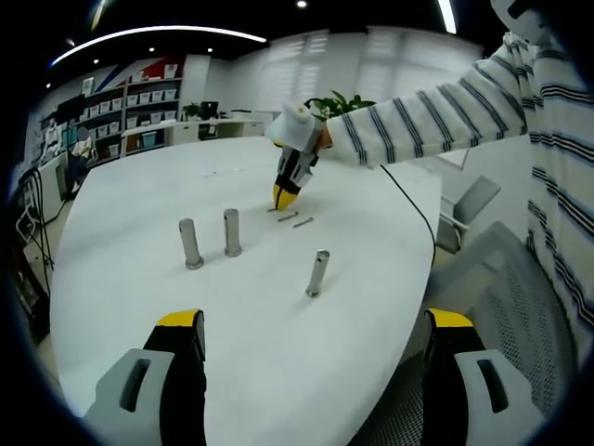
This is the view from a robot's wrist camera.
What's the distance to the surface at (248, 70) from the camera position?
345.3 cm
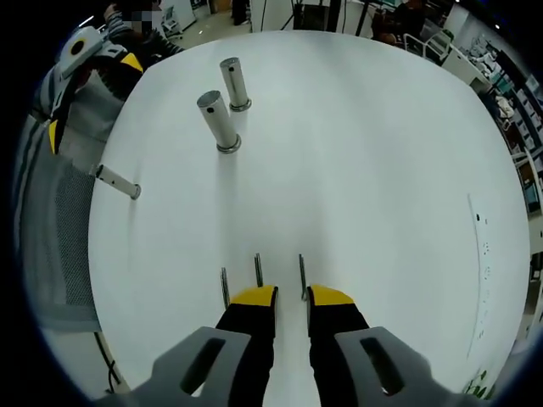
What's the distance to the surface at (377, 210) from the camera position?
15.2 cm
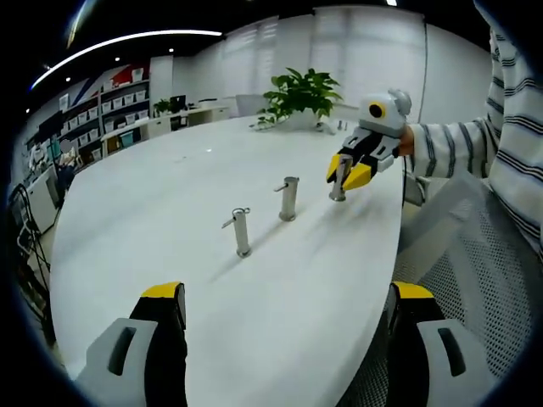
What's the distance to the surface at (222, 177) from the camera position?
38.3 cm
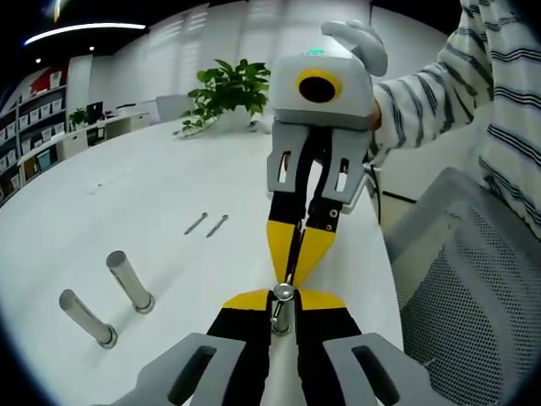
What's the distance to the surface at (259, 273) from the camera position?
20.2 cm
